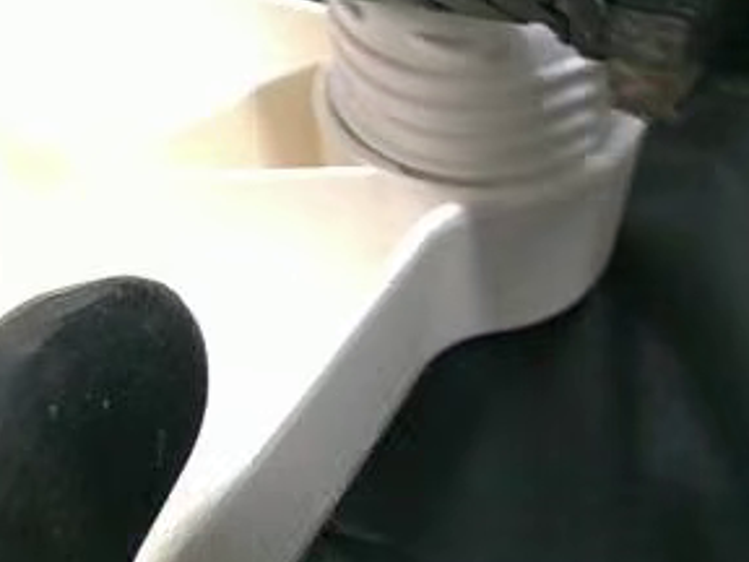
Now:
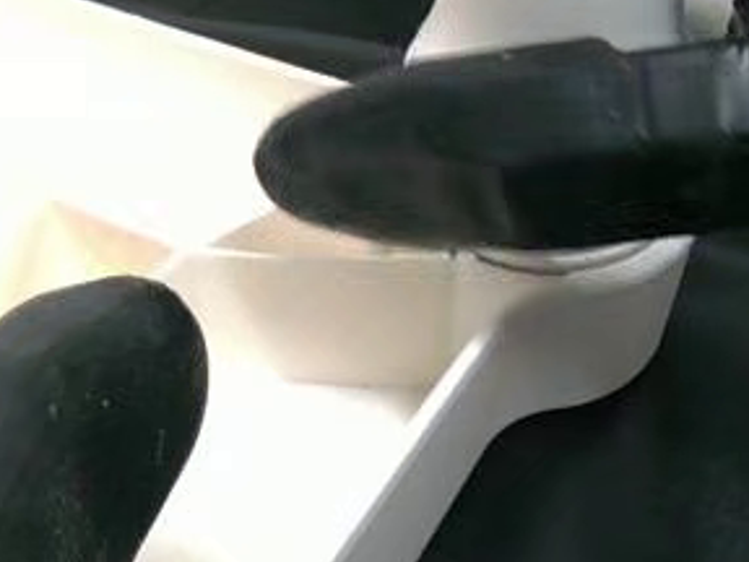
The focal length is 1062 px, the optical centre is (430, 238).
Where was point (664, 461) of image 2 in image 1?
[607, 388]
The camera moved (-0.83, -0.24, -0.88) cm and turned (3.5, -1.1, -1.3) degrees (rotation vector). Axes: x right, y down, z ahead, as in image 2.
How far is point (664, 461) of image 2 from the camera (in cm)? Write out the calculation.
Same point in image 1: (607, 388)
Lens distortion: small
Corrected for the turn = (607, 388) rotated by (-3.5, 1.1, 1.3) degrees = (626, 460)
Shift in x = 626 - 664 = -38 px
Pixels from centre = 626 - 430 = 196 px
Depth = (focal length * move right - pixels from centre * move ahead) / shift = (1062 * (-0.83) - 196 * (-0.88)) / (-38) = (-881.46 - (-172.48)) / (-38) = -708.98 / (-38) = 18.7 cm
